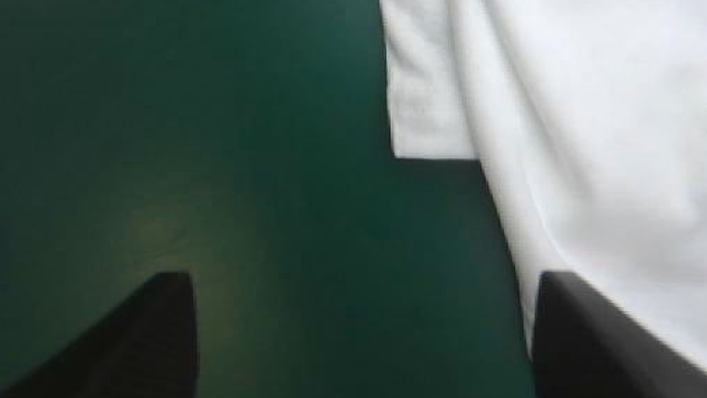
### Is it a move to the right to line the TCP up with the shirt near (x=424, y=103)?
Yes.

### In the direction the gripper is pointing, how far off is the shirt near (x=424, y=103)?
About 12.8 centimeters.

